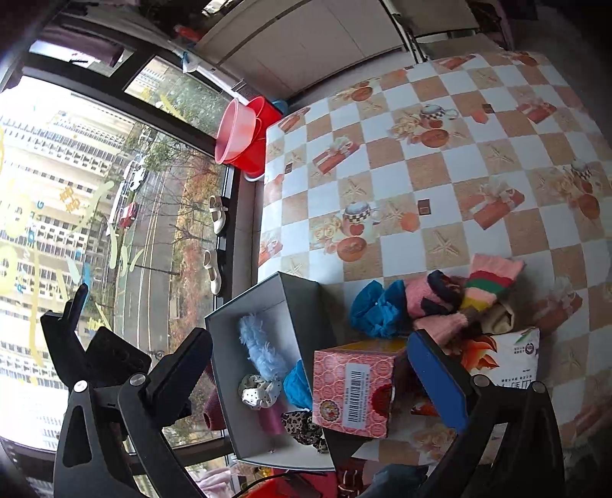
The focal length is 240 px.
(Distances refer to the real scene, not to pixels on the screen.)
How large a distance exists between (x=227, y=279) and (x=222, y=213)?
0.36 meters

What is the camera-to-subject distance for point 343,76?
122.4 centimetres

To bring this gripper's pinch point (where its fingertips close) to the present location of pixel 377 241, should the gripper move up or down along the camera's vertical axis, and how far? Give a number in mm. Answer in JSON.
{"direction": "up", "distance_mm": 68}

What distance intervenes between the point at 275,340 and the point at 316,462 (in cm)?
23.4

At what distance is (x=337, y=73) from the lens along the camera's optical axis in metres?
1.26

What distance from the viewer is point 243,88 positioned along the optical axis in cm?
121.9

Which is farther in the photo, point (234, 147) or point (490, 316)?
point (234, 147)

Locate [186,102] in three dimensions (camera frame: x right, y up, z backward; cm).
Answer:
(-80.6, 105.4, -114.0)

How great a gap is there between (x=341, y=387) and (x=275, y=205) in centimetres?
40.0

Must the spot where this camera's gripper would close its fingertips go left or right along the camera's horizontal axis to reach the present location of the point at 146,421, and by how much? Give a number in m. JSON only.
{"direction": "left", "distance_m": 0.047}

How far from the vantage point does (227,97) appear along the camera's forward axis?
4.635 feet

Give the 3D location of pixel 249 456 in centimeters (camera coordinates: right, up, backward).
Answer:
(-10.3, -34.3, -30.3)

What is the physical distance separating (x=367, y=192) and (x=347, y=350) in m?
0.27

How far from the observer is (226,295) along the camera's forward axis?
113.8 centimetres

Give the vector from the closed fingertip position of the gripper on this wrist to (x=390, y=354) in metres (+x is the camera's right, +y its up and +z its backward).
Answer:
(0.067, -0.040, -0.048)

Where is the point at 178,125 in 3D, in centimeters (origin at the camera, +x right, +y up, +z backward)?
(-74.8, 78.3, -103.5)

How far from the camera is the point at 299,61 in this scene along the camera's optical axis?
1.10 m

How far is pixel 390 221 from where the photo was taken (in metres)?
0.34

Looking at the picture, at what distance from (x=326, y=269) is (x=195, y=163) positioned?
124.9 cm

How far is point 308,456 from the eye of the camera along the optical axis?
0.27 m

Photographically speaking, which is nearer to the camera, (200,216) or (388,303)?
(388,303)

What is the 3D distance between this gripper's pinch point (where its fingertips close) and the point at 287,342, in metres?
0.30

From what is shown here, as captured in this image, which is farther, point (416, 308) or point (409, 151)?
point (409, 151)

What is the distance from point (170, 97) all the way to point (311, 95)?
37.81 inches

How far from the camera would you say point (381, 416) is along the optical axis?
0.16 m

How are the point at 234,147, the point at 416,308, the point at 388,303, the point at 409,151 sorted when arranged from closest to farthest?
the point at 416,308 → the point at 388,303 → the point at 409,151 → the point at 234,147

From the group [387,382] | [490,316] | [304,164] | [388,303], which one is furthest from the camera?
[304,164]
